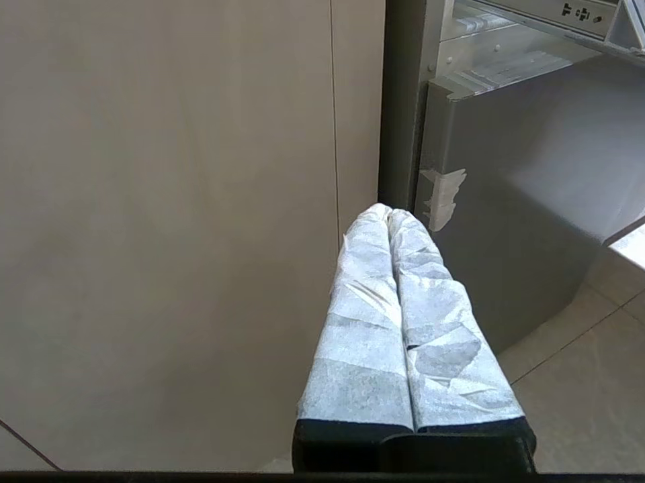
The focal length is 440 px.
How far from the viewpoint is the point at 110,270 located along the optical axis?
49.1cm

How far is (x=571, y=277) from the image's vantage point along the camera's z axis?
3.464 ft

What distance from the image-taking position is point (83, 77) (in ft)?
1.206

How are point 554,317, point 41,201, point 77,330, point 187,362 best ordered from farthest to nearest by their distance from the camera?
1. point 554,317
2. point 187,362
3. point 77,330
4. point 41,201

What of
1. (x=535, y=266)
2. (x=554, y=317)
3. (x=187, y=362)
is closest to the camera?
(x=187, y=362)

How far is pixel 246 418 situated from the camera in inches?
32.65

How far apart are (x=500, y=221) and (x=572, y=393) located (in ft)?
2.033

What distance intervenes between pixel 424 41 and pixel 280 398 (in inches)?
26.09

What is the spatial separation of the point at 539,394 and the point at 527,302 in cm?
24.4

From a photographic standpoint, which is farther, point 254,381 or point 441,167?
point 254,381

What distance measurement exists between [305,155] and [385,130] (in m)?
0.137

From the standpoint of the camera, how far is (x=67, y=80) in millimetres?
364

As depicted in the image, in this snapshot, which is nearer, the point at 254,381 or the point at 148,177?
the point at 148,177

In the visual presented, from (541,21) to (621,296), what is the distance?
1.074 meters

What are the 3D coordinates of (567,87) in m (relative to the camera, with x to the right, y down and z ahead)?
(0.325, -0.205, 0.567)

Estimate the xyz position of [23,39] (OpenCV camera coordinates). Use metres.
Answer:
(-0.217, -0.147, 0.334)

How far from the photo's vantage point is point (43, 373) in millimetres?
528

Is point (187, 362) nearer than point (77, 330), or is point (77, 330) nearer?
point (77, 330)

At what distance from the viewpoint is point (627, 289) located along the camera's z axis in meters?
1.242

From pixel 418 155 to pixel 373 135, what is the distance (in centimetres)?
6.8

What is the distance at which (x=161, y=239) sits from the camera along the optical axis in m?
0.499

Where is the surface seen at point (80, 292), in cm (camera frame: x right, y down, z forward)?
(-26.0, 5.4, 48.8)

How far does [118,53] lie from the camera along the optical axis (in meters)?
0.369
